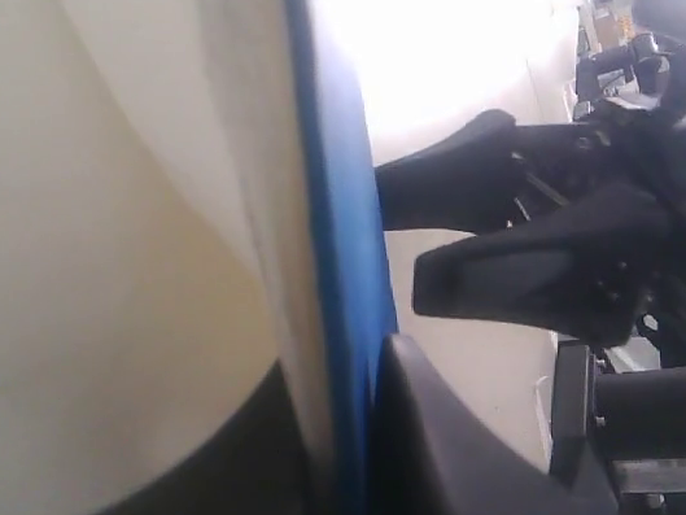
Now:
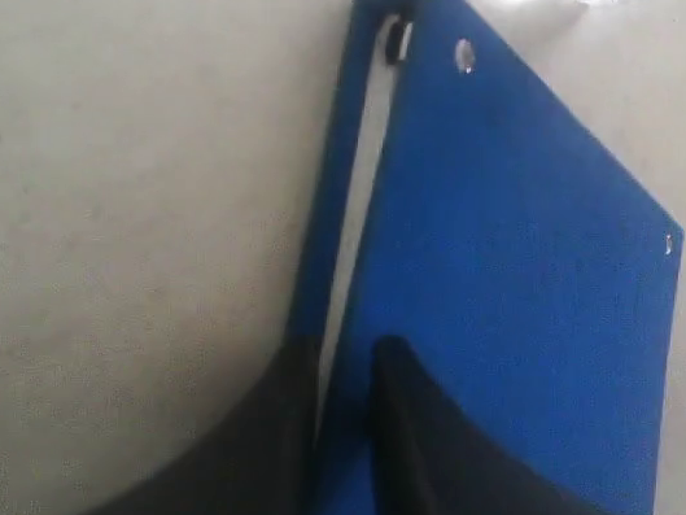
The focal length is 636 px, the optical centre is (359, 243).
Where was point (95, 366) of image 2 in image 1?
out of view
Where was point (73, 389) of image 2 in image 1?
out of view
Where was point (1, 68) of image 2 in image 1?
out of view
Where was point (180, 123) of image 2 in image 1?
out of view
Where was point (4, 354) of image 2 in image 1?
out of view
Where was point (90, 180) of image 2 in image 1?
out of view
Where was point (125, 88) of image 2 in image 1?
out of view
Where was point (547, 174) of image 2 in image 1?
out of view
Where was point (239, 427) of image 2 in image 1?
on the gripper
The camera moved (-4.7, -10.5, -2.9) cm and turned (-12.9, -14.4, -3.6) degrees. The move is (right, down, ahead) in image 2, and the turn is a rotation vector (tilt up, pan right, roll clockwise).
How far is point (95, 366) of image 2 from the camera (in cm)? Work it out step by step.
Match in image 1: out of view, so can't triangulate
Depth by eye ≈ 11.2 cm
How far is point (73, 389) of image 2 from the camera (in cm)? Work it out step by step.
Match in image 1: out of view, so can't triangulate
Depth by eye ≈ 10.9 cm
